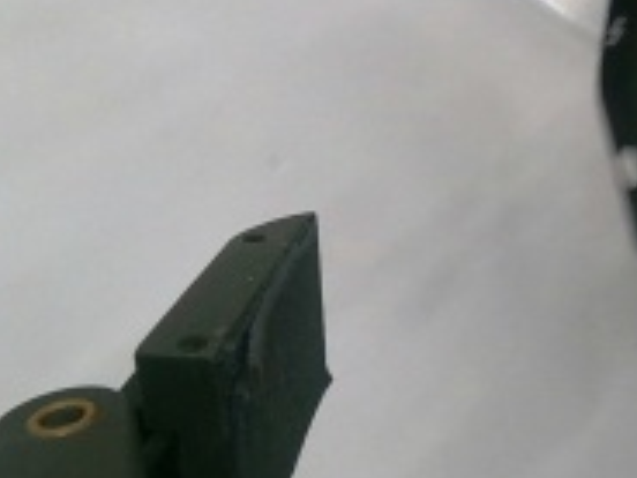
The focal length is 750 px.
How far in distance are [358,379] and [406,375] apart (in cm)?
1.5

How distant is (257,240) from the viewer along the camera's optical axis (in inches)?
3.93

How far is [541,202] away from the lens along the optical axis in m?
0.28

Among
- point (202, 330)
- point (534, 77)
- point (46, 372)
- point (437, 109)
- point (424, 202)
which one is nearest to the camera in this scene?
point (202, 330)

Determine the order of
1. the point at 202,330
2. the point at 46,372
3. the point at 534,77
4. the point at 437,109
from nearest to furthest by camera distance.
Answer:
the point at 202,330 < the point at 46,372 < the point at 437,109 < the point at 534,77

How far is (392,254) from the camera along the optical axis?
0.25 metres

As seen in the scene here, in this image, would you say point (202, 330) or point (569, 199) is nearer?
point (202, 330)

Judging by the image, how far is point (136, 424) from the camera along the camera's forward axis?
7.6 cm

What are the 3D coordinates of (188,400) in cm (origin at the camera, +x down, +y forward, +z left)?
(1.5, 7.5, 1.2)

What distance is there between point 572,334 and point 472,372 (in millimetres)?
42

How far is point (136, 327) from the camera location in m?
0.22

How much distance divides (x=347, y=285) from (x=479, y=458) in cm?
6.8

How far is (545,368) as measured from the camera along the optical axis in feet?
0.78

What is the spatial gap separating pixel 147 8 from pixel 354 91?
0.08m

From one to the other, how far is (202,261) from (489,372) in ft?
0.31

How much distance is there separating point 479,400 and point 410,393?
0.073 ft

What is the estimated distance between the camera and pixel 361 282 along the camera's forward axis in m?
0.24

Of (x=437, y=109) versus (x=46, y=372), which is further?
(x=437, y=109)

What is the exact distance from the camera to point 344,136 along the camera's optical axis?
27.5 centimetres

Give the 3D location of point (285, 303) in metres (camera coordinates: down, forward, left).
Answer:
(0.007, 0.089, 0.003)

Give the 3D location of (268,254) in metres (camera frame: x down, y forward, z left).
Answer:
(0.002, 0.094, 0.006)

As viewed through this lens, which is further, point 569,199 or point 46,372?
point 569,199

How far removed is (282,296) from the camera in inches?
3.49
